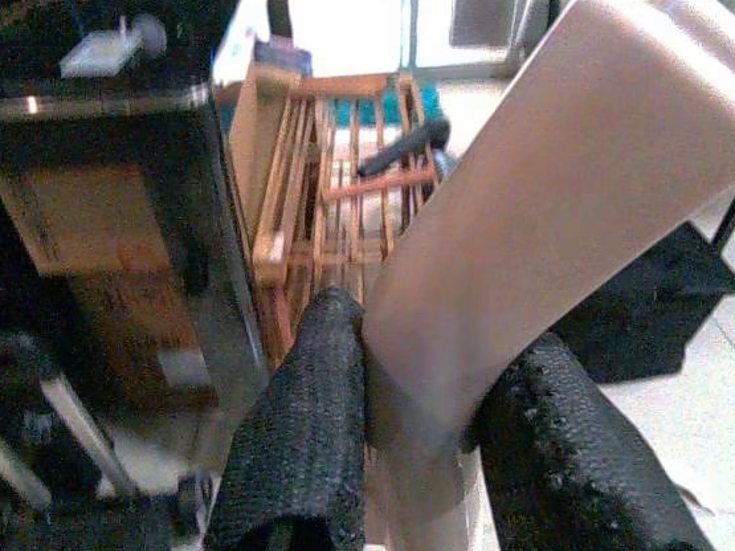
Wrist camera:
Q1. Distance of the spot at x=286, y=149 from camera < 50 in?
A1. yes

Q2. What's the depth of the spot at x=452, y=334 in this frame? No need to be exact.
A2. Estimated at 3 in.

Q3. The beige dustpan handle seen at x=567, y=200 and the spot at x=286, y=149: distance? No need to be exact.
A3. Straight line: 31 in.

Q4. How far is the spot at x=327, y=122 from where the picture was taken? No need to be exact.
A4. The camera is 37 in from the spot at x=327, y=122.

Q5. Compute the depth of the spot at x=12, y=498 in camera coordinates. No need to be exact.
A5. Close to 33 in.

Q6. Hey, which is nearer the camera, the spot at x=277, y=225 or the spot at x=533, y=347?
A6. Closer: the spot at x=533, y=347

